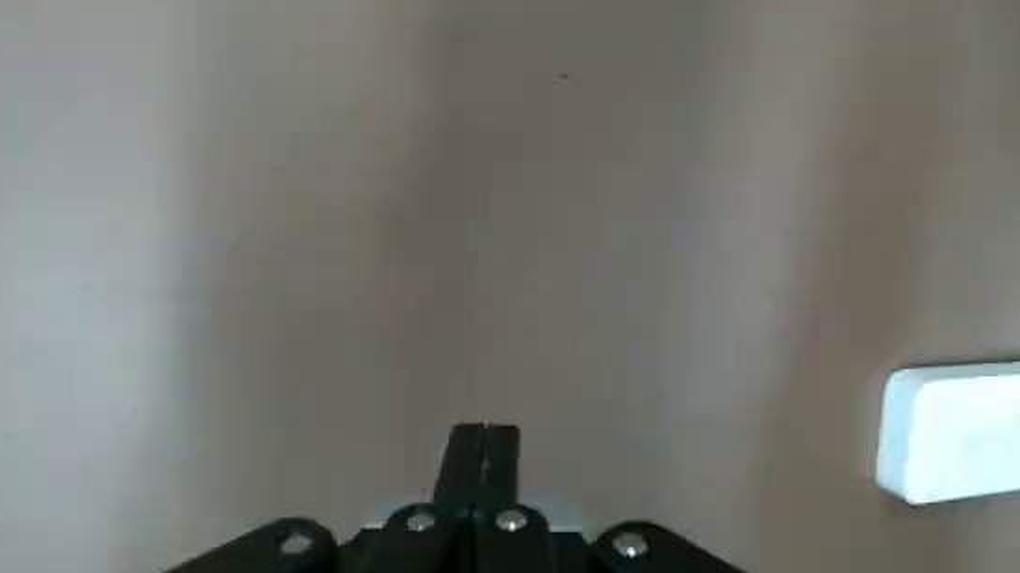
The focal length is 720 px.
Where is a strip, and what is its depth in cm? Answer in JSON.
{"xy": [989, 429], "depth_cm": 49.9}
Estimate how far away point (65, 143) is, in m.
0.32
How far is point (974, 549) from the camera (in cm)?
54.9
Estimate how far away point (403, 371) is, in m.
0.38
